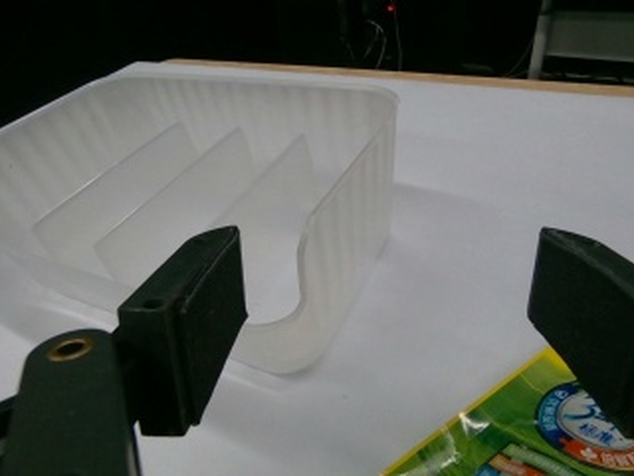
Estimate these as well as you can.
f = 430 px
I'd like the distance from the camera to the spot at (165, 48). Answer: That's 53.6 in.
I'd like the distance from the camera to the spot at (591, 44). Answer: That's 53.1 in.
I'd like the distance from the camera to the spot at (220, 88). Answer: That's 11.2 in.
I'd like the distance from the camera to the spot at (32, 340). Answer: That's 10.4 in.
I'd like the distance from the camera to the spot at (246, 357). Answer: That's 8.1 in.
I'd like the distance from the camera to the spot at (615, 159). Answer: That's 11.8 in.
